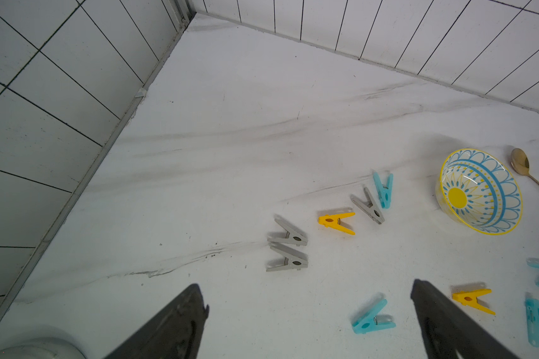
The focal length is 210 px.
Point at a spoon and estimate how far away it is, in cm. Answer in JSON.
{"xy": [519, 159], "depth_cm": 38.4}
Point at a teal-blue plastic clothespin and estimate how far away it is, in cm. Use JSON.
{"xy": [384, 191], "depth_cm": 33.7}
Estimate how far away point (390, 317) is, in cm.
28.4
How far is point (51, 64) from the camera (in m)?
0.276
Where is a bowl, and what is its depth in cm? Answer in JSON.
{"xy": [479, 197], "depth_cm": 34.4}
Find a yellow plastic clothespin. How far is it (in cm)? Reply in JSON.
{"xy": [331, 221], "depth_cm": 30.9}
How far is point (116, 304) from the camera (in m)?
0.258
